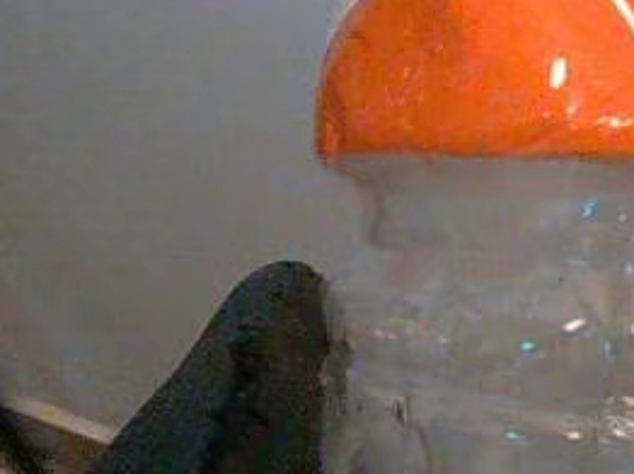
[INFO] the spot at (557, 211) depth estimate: 7.2 centimetres.
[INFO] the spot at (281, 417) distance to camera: 8.0 centimetres.
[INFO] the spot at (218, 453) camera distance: 7.0 centimetres.
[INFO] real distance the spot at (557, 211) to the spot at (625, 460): 2.0 centimetres.
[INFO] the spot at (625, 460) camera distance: 7.4 centimetres.
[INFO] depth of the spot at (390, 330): 8.3 centimetres.
